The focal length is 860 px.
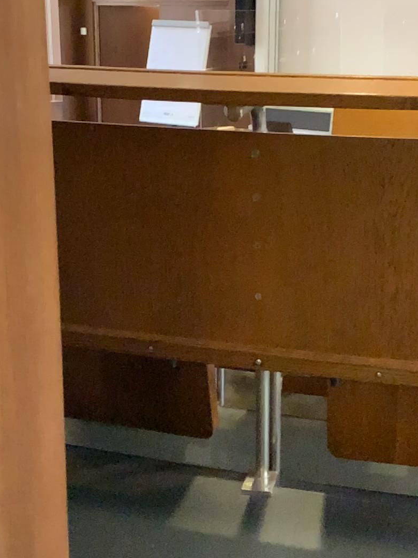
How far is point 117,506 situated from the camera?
1.60 metres

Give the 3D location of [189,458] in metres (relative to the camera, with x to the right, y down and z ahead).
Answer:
(-0.05, 0.45, 2.18)

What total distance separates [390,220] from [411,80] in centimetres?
26

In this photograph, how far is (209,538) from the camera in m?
1.49

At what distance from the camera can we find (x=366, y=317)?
1512 millimetres

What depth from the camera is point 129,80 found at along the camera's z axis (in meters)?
1.44

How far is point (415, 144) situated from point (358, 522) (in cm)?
68

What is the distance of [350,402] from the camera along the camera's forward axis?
168 cm

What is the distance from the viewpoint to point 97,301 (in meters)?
1.68

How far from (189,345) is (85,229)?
297mm

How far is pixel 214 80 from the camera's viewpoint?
4.50ft

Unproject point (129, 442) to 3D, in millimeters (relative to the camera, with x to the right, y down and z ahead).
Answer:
(-186, 385, 2076)

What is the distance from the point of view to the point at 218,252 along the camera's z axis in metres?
1.56

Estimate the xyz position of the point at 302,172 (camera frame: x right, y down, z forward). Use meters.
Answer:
(0.16, -0.18, 1.45)

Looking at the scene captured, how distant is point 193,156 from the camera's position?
4.95 ft

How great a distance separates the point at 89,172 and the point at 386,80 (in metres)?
0.59
